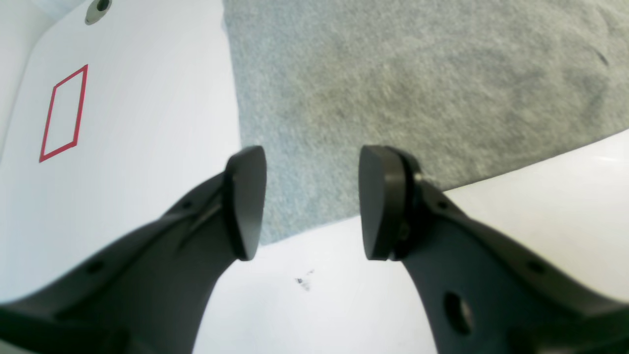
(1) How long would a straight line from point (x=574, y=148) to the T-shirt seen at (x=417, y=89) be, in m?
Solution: 0.114 m
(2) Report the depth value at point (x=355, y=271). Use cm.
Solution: 19.7 cm
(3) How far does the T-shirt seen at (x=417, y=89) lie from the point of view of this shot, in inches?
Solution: 8.8 in
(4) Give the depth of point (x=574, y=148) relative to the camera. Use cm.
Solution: 17.3 cm
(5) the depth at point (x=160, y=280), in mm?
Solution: 64 mm
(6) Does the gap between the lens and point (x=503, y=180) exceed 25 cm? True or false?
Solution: False
